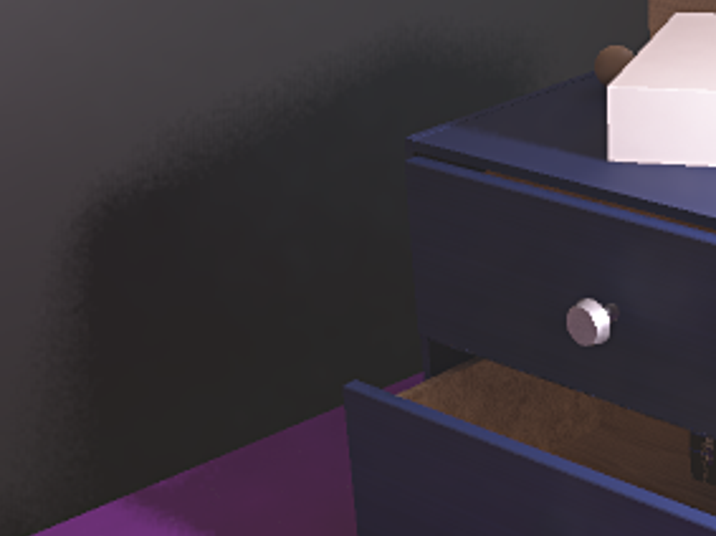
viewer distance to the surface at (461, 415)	4 ft
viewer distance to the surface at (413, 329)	6 ft
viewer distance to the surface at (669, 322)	3 ft
